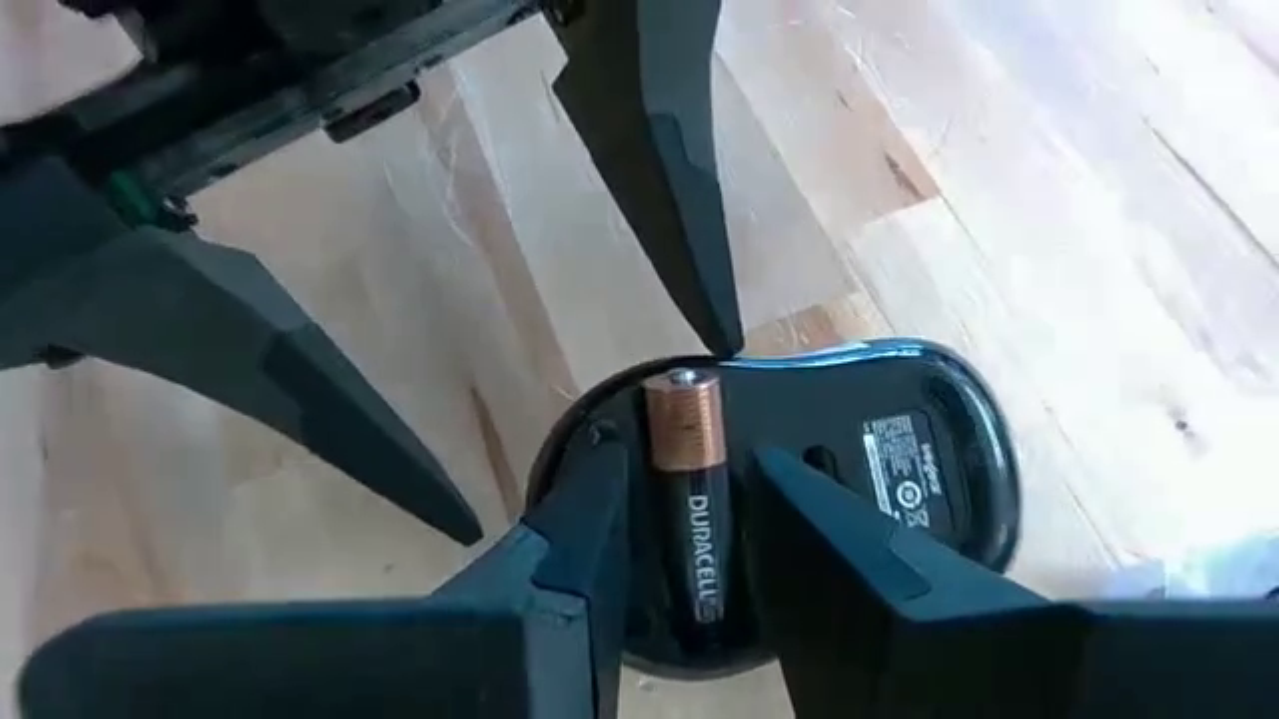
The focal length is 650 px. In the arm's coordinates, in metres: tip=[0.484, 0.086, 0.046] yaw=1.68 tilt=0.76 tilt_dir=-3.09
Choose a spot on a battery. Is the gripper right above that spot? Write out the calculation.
Battery: at (688, 508)
Where the gripper would land: (695, 480)
Error right in the image ≈ -0.001 m
Error up in the image ≈ -0.004 m
Image right, in the arm's axes = (cos(yaw), sin(yaw)) = (cos(1.68), sin(1.68)) = (-0.109, 0.994)
Image up, in the arm's axes = (-sin(yaw), cos(yaw)) = (-0.994, -0.109)
Move = error right · image right + error up · image up = -0.001 · (-0.109, 0.994) + (-0.004) · (-0.994, -0.109) = (0.004, -0.001) m
New position = tip + move = (0.484, 0.086) + (0.004, -0.001) = (0.488, 0.085) m
Distance to move = √(0.004² + (-0.001)²) = 0.004 m
Lined up (within 0.02 m)? 0.004 < 0.02, so yes
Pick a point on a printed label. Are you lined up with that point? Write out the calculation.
Printed label: at (894, 460)
Where the gripper would land: (695, 480)
Error right in the image ≈ 0.041 m
Error up in the image ≈ 0.007 m
Image right, in the arm's axes = (cos(yaw), sin(yaw)) = (cos(1.68), sin(1.68)) = (-0.109, 0.994)
Image up, in the arm's axes = (-sin(yaw), cos(yaw)) = (-0.994, -0.109)
Move = error right · image right + error up · image up = 0.041 · (-0.109, 0.994) + 0.007 · (-0.994, -0.109) = (-0.011, 0.040) m
New position = tip + move = (0.484, 0.086) + (-0.011, 0.040) = (0.473, 0.126) m
Distance to move = √((-0.011)² + 0.040²) = 0.041 m
Lined up (within 0.02 m)? 0.041 ≥ 0.02, so no
